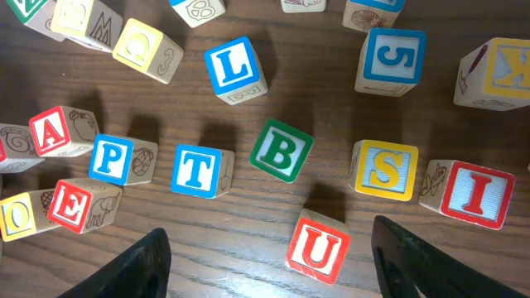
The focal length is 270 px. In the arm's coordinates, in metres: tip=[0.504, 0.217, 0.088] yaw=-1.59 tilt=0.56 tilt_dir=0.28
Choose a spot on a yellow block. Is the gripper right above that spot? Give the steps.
Yellow block: at (385, 177)
Where the gripper would land: (286, 212)
Error right in the image ≈ 0.057 m
Error up in the image ≈ 0.024 m
Image right, in the arm's axes = (cos(yaw), sin(yaw)) = (cos(-1.59), sin(-1.59)) = (-0.019, -1.000)
Image up, in the arm's axes = (-sin(yaw), cos(yaw)) = (1.000, -0.019)
Move = error right · image right + error up · image up = 0.057 · (-0.019, -1.000) + 0.024 · (1.000, -0.019) = (0.023, -0.057) m
Target = tip + move = (0.504, 0.217) + (0.023, -0.057) = (0.527, 0.160) m
Length of the move = √(0.023² + (-0.057)²) = 0.061 m
Lined up (within 0.02 m)? 0.061 ≥ 0.02, so no
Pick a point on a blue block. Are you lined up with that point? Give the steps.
Blue block: at (197, 160)
Where the gripper would land: (286, 212)
Error right in the image ≈ -0.053 m
Error up in the image ≈ 0.034 m
Image right, in the arm's axes = (cos(yaw), sin(yaw)) = (cos(-1.59), sin(-1.59)) = (-0.019, -1.000)
Image up, in the arm's axes = (-sin(yaw), cos(yaw)) = (1.000, -0.019)
Move = error right · image right + error up · image up = -0.053 · (-0.019, -1.000) + 0.034 · (1.000, -0.019) = (0.035, 0.052) m
Target = tip + move = (0.504, 0.217) + (0.035, 0.052) = (0.539, 0.269) m
Length of the move = √(0.035² + 0.052²) = 0.063 m
Lined up (within 0.02 m)? 0.063 ≥ 0.02, so no
